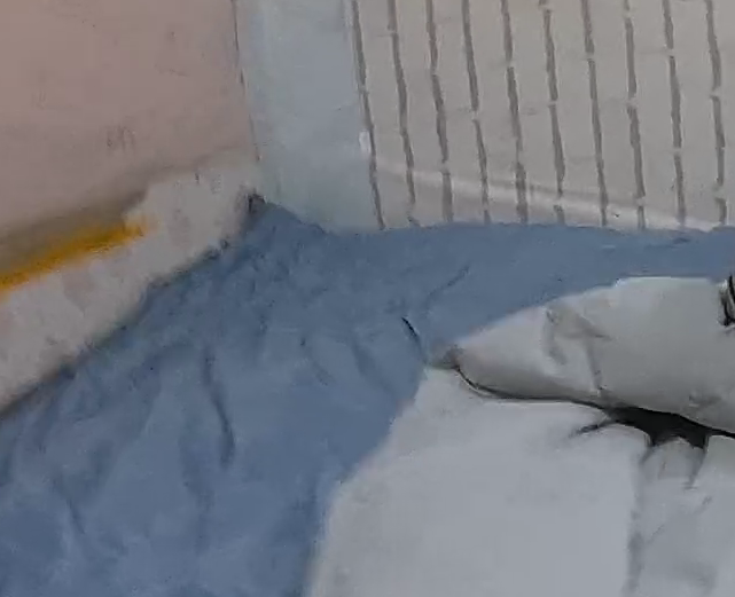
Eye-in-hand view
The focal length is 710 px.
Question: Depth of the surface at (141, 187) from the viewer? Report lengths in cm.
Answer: The depth is 129.3 cm.

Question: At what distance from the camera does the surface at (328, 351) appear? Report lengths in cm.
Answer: 84.3 cm, roughly.

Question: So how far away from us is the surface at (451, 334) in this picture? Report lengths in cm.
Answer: Close to 84.6 cm.

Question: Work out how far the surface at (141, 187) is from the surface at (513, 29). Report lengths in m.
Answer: Roughly 0.813 m in a straight line.

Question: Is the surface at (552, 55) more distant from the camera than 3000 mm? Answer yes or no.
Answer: no

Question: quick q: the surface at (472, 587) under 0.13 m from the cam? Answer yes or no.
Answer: no

